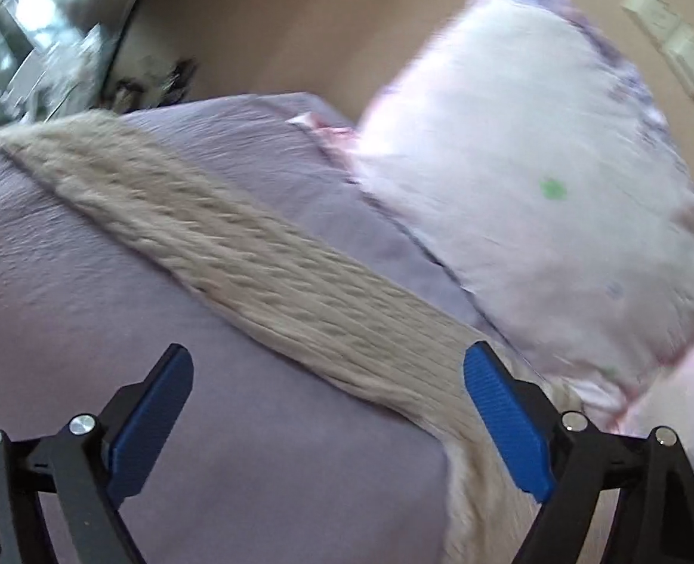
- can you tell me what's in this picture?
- a beige cable-knit garment or cloth is spread over a purple-grey bed next to a whitish pillow, with gripper fingers with blue pads at the bottom.
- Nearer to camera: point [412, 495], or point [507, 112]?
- point [412, 495]
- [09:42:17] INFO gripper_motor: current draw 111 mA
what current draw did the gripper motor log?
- 111 mA
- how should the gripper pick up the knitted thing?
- pinch a thick fold of the knit and lift slowly so it doesn't snag or stretch.
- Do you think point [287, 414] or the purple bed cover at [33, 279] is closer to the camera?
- the purple bed cover at [33, 279]
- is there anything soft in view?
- yes, there is
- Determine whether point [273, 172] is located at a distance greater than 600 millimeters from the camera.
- nope
